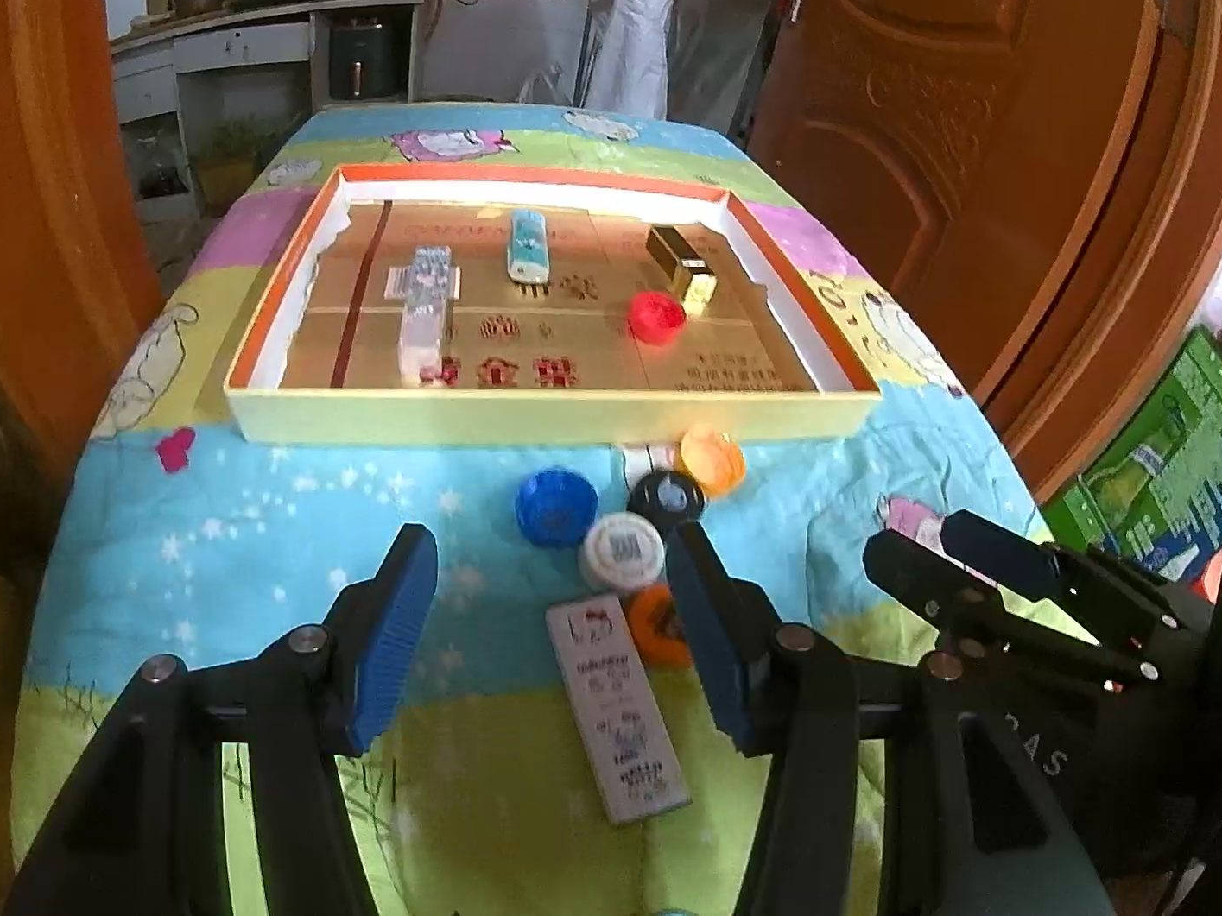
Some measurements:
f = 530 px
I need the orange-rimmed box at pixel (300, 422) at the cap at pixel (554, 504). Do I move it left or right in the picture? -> right
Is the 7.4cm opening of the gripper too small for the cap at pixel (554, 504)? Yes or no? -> no
